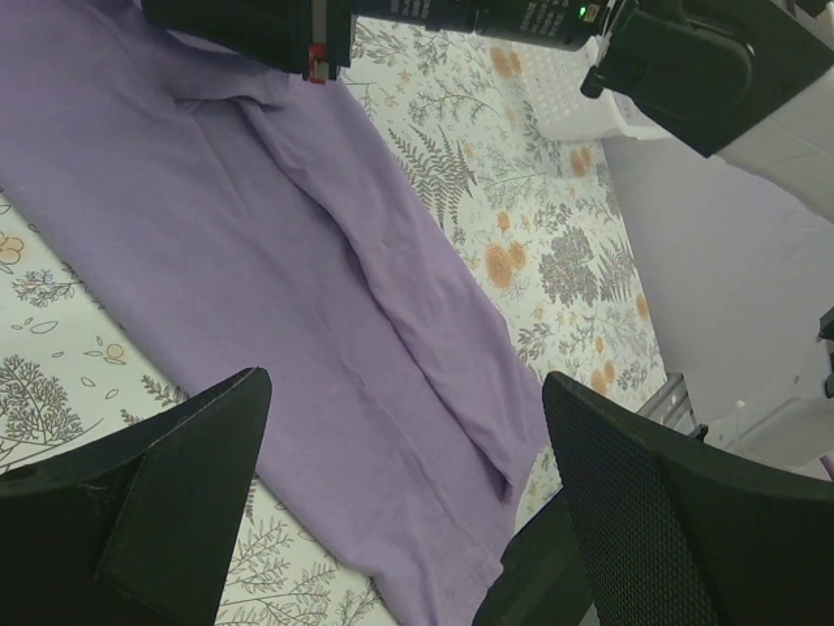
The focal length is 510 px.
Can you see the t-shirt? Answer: Yes
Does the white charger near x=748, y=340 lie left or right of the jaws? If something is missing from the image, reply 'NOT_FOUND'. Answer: NOT_FOUND
